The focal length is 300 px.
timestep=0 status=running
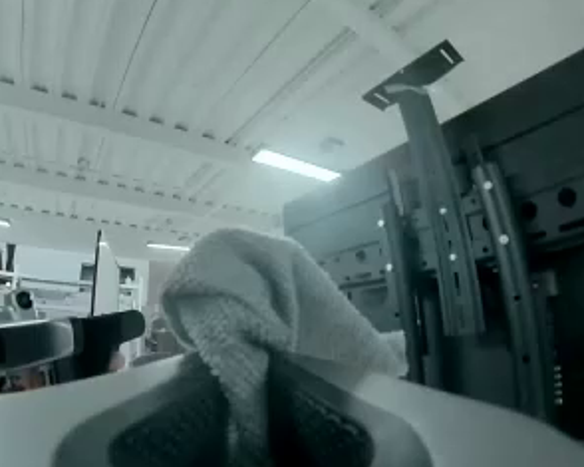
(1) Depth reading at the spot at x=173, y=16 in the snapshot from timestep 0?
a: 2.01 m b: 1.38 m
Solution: b
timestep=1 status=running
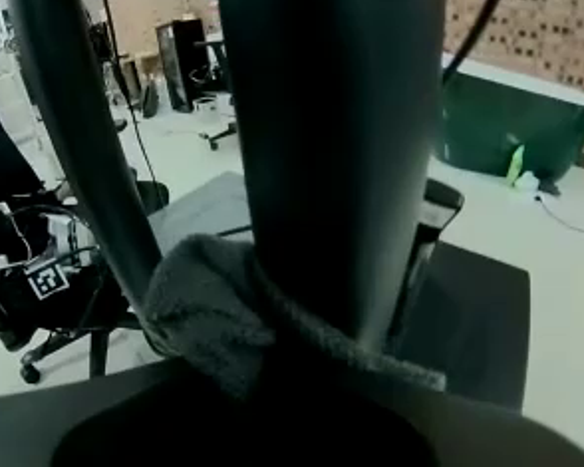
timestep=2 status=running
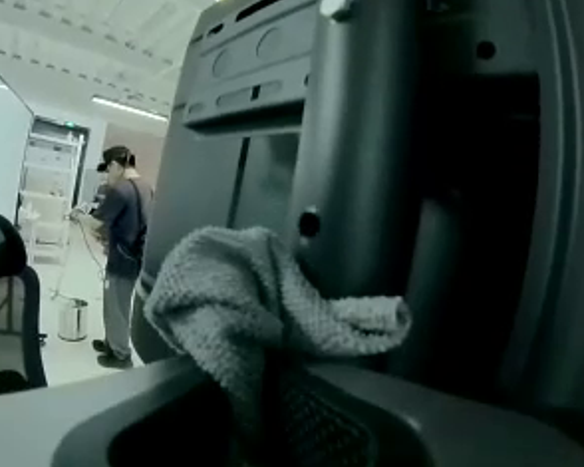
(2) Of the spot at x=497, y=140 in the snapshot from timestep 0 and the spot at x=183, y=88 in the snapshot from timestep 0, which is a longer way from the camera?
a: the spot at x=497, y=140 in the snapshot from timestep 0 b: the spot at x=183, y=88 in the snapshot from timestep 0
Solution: b
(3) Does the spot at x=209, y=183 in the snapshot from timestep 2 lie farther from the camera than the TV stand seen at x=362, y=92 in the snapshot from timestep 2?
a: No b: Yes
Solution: b
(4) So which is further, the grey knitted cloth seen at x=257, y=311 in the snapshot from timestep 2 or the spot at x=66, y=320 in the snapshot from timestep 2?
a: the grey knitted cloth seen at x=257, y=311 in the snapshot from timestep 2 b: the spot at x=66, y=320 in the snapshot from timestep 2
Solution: b
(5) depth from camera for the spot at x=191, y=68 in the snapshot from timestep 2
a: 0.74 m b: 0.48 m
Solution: b
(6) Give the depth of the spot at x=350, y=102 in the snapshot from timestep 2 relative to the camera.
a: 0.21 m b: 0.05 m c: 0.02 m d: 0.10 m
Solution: d
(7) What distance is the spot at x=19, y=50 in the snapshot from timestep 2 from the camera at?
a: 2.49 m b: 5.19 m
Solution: a
